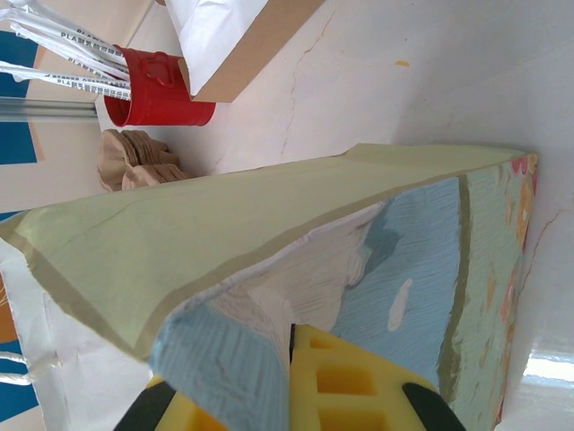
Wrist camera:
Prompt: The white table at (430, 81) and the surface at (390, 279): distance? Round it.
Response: Roughly 19 centimeters

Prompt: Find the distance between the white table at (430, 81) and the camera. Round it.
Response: Roughly 27 centimeters

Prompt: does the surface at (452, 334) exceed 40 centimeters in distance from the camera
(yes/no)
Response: No

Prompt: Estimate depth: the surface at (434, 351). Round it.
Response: Roughly 18 centimeters

